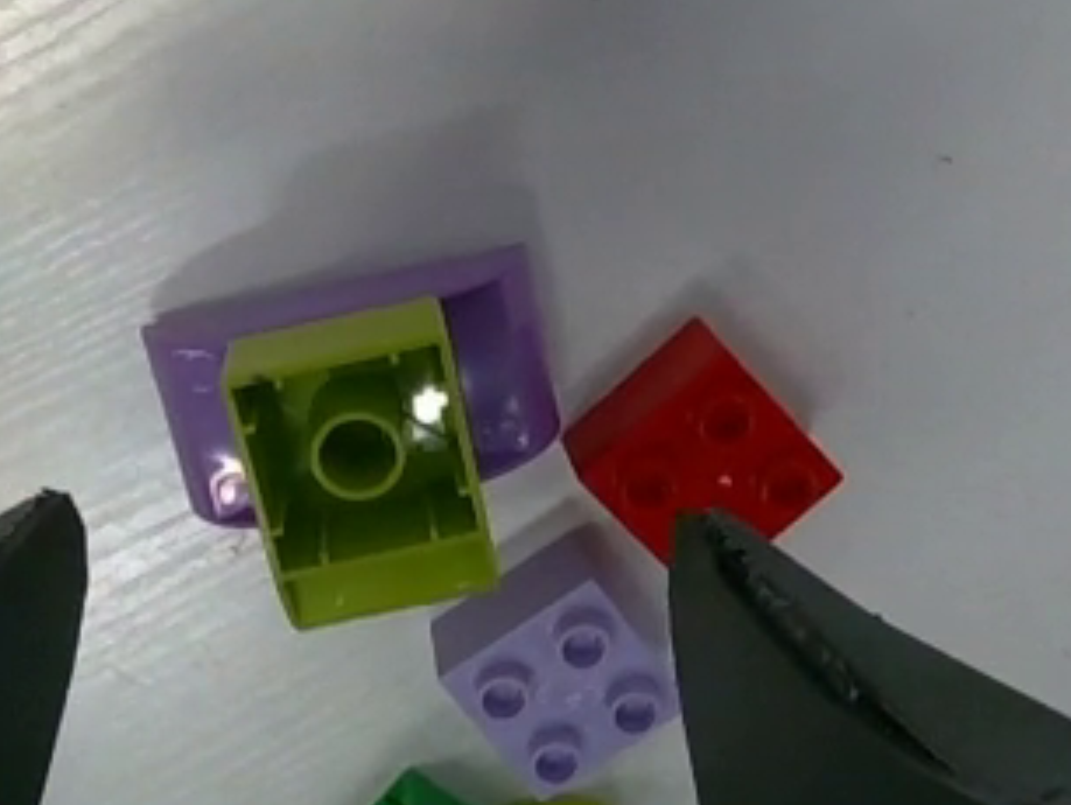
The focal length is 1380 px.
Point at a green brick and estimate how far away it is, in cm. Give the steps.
Pixel: (348, 421)
Endpoints: (252, 488), (472, 442)
Size in the image = √((472 - 252)² + (488 - 442)²) = 225 px
Actual size ≈ 3.2 cm
Depth = focal length × actual size / size in the image = 1380 × 3.2 / 225 = 19.6 cm
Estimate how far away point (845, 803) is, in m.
0.088
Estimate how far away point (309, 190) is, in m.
0.219
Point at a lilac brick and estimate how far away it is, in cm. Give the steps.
Pixel: (551, 659)
Endpoints: (476, 720), (644, 613)
Size in the image = √((644 - 476)² + (720 - 613)²) = 199 px
Actual size ≈ 3.3 cm
Depth = focal length × actual size / size in the image = 1380 × 3.3 / 199 = 22.9 cm
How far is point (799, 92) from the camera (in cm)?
21.9
